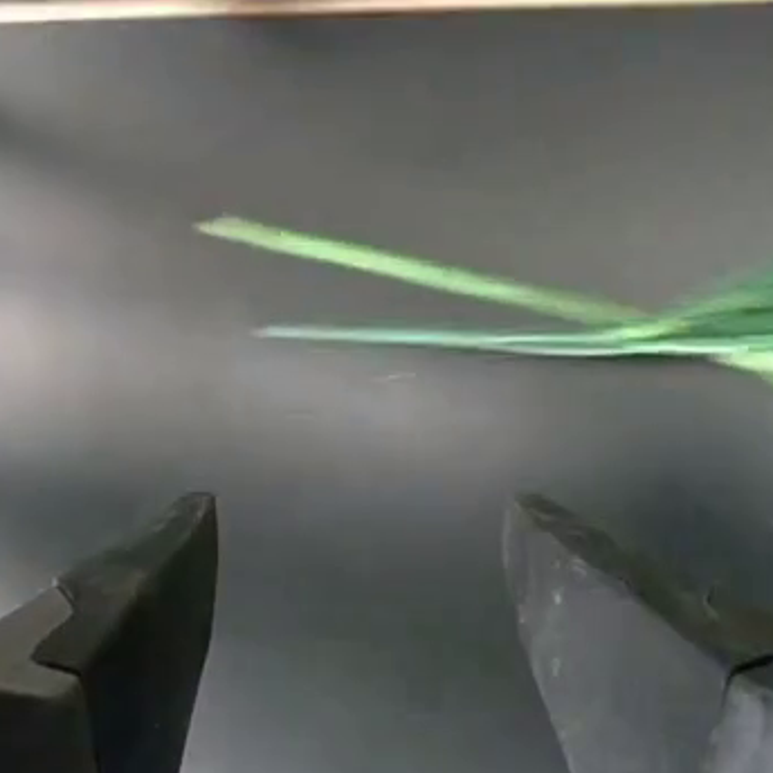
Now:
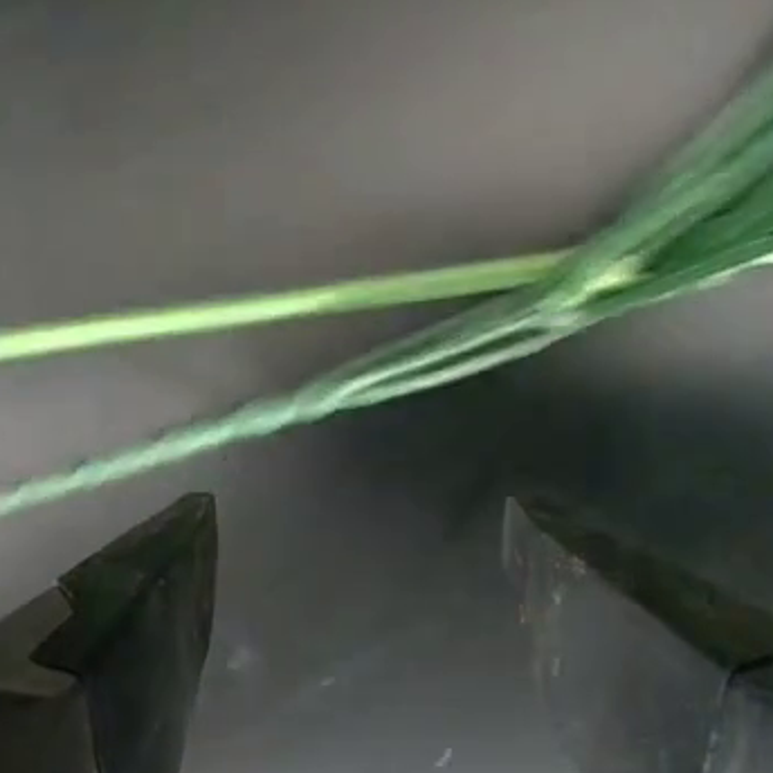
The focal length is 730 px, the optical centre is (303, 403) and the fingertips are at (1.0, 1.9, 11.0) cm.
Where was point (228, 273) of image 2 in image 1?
[460, 257]
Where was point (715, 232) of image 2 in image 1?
[740, 324]
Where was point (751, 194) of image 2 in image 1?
out of view
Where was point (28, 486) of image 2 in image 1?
[304, 327]
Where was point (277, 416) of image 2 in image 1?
[448, 338]
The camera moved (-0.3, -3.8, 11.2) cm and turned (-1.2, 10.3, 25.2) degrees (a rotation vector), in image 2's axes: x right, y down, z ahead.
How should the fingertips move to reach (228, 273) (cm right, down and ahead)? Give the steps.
In image 1: (460, 257)
Lens distortion: small
Corrected for the turn = (460, 257) rotated by (1.2, -10.3, -25.2) degrees = (252, 219)
Parallax in y = 219 − 273 = -54 px
Pixels from centre = 219 − 403 = -184 px
Depth = (focal length × move down − pixels from centre × move ahead) ÷ parallax = (730 × (-3.8) − (-184) × 11.2) ÷ (-54) = (-2774 − (-2060.8)) ÷ (-54) = -713.2 ÷ (-54) = 13.2 cm
Right of the camera = (x − centre x) × depth ÷ focal length = (228 − 303) × 13.2 ÷ 730 = -1.4 cm
Down from the camera = (y − centre y) × depth ÷ focal length = (273 − 403) × 13.2 ÷ 730 = -2.4 cm
Offset = (right, down, depth) − fingertips = (-1.4, -2.4, 13.2) − (1.0, 1.9, 11.0) = (-2.4, -4.3, 2.2) cm
Between the fingers? no
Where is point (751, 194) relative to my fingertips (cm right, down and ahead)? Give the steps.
In image 1: out of view, so can't triangulate
Estimated depth ≈ 10.1 cm
Right of the camera = (x − centre x) × depth ÷ focal length = (751 − 303) × 10.1 ÷ 730 = 6.2 cm
Down from the camera = (y − centre y) × depth ÷ focal length = (194 − 403) × 10.1 ÷ 730 = -2.9 cm
Offset = (right, down, depth) − fingertips = (6.2, -2.9, 10.1) − (1.0, 1.9, 11.0) = (5.2, -4.8, -0.9) cm
Between the fingers? no
